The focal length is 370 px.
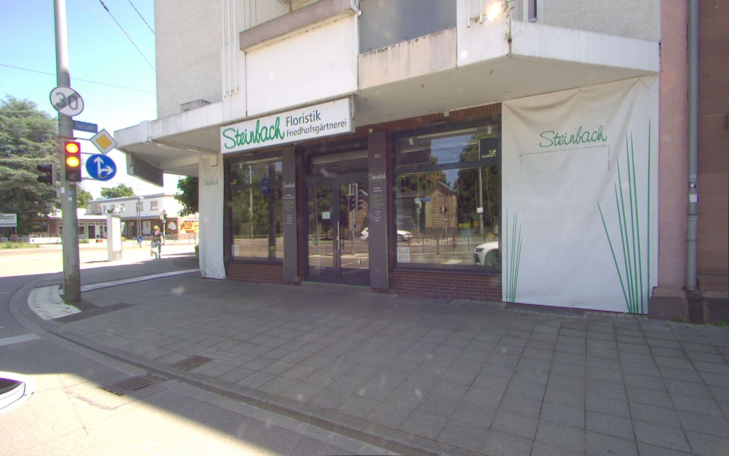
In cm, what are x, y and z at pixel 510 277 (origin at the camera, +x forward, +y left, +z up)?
(622, -243, -69)

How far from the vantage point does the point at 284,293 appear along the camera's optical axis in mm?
7842

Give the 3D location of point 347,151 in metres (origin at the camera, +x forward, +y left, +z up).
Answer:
(8.07, 0.38, 1.74)

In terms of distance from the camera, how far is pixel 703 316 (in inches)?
189

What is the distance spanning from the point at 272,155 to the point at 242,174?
1.77m

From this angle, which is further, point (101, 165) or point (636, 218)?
point (101, 165)

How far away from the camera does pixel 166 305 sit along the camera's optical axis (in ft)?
23.9

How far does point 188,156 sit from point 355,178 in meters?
5.53

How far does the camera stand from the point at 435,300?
6.80m

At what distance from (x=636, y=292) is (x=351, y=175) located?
5.29m

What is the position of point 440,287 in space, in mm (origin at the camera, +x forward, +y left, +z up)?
(6894, -1393, -923)

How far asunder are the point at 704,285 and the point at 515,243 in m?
2.41

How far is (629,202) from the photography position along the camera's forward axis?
540 cm

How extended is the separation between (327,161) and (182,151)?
12.6 ft

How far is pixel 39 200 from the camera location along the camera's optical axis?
2005 inches

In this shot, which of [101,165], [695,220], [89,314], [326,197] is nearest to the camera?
[695,220]

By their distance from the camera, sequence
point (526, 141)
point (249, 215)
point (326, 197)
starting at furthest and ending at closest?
point (326, 197)
point (249, 215)
point (526, 141)

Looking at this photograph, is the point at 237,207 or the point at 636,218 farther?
the point at 237,207

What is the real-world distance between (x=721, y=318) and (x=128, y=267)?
55.7 feet

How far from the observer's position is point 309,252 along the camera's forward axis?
8728 millimetres

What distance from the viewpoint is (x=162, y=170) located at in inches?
497

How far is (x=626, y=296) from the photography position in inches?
213
